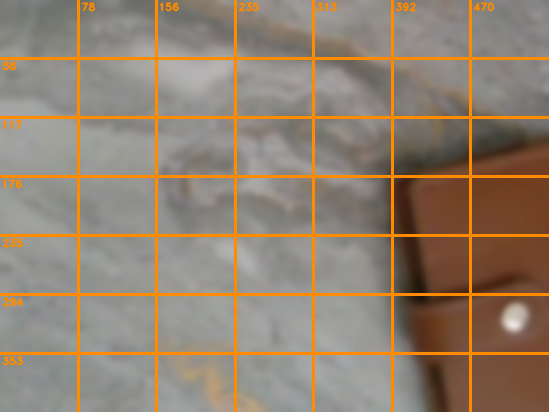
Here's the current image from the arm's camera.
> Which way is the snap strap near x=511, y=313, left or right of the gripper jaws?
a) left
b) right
b
